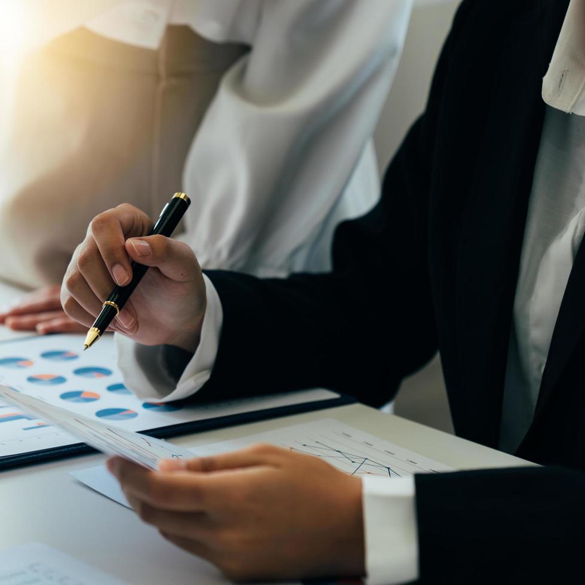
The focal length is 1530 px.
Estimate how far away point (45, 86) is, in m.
1.401
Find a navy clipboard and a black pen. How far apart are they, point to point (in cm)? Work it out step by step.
Navy clipboard: at (57, 452), depth ≈ 99.9 cm
Black pen: at (136, 268), depth ≈ 106.0 cm
Gap in the image plane ≈ 13.3 cm
Depth gap = 106.0 - 99.9 = 6.1 cm
Total distance = √(gap in the image plane² + depth gap²) = √(13.3² + 6.1²) = 14.6 cm
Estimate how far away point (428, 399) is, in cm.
151.3
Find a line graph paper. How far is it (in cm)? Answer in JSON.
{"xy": [352, 449], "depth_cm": 101.2}
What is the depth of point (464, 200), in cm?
116.7
